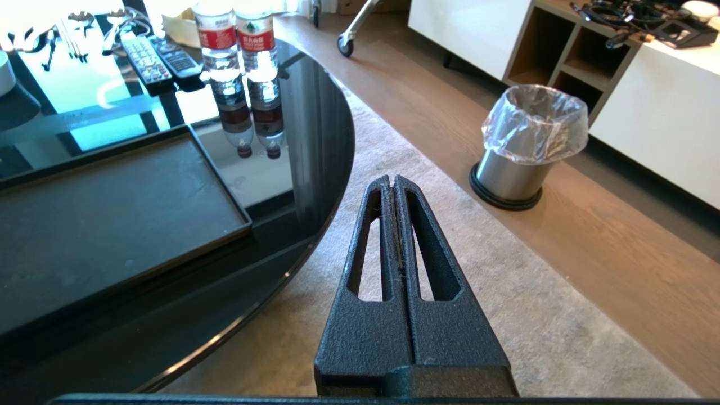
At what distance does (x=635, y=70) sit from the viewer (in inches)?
40.05

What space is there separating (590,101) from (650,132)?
0.283 m

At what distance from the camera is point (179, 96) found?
634 mm

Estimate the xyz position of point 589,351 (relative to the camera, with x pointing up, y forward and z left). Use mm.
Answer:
(-318, 816, -518)

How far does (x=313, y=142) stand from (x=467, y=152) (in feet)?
2.789

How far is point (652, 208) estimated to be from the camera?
1.142 m

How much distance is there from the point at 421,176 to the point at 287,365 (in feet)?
2.272

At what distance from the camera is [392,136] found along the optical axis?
131.3 centimetres

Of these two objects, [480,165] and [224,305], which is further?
[480,165]

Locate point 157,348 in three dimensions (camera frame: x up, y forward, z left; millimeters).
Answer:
(-127, 334, 185)

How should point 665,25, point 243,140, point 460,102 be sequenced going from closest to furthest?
point 243,140, point 665,25, point 460,102

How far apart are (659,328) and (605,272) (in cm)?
16.6

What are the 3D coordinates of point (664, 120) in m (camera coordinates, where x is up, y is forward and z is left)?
(0.251, 1.010, -0.852)

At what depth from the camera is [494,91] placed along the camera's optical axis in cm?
159.4

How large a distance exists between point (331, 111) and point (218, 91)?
20.8cm

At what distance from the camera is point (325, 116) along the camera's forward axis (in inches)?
24.68

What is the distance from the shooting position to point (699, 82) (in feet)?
3.001

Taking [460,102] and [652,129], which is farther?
[460,102]

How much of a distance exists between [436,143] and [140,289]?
3.634 feet

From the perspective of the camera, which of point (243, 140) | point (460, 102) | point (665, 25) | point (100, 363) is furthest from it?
point (460, 102)

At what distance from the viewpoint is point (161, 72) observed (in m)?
0.659

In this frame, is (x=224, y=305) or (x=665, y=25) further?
(x=665, y=25)

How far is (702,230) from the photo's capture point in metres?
1.092
